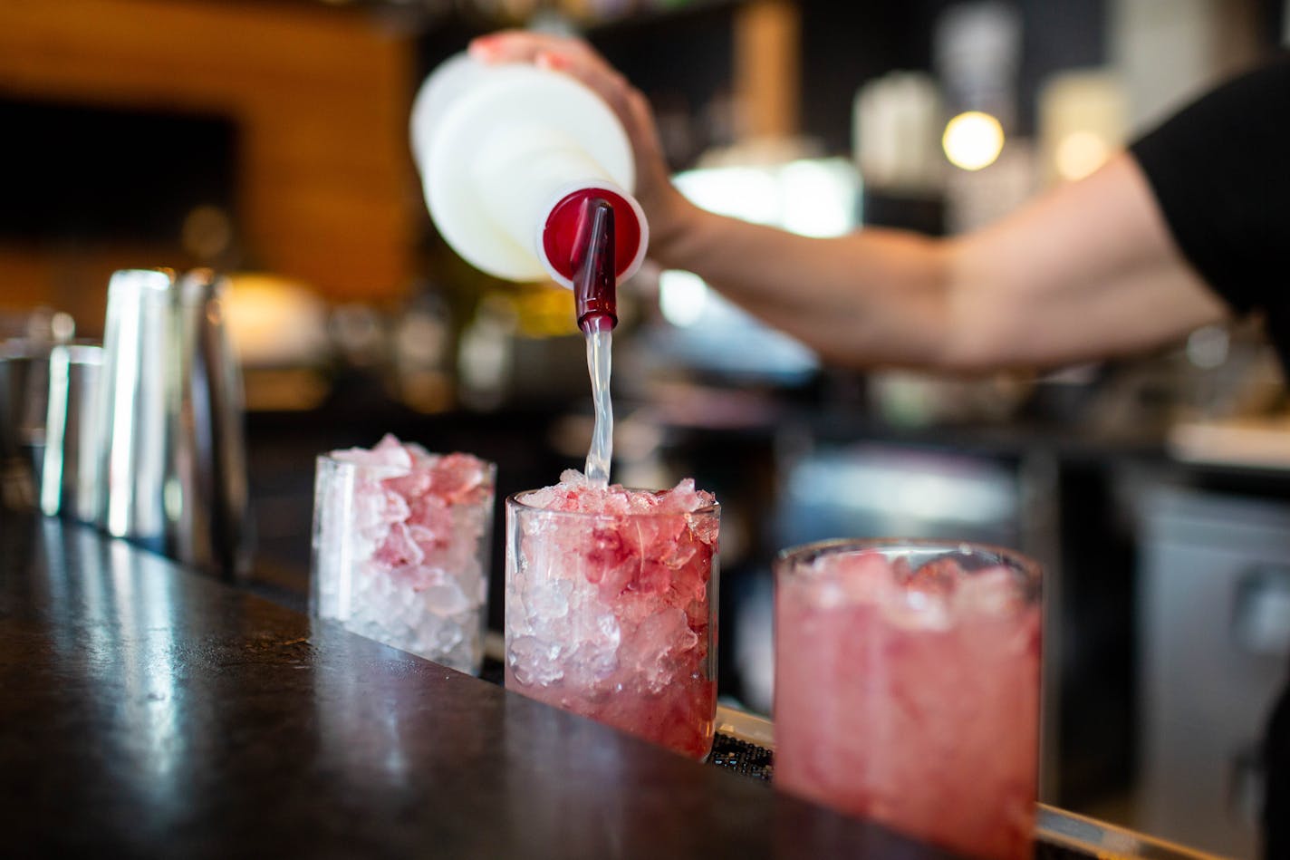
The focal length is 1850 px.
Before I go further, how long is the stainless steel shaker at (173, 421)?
approx. 16 cm
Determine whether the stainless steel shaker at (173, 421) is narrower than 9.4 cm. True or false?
true
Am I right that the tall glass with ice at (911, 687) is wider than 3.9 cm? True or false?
true
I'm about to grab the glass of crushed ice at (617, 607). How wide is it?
approx. 8 cm
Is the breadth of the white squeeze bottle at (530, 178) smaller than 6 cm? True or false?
false
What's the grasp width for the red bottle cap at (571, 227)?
approx. 4 cm
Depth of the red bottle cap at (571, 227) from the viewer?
approx. 75 cm
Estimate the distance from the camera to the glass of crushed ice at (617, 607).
approx. 67 cm
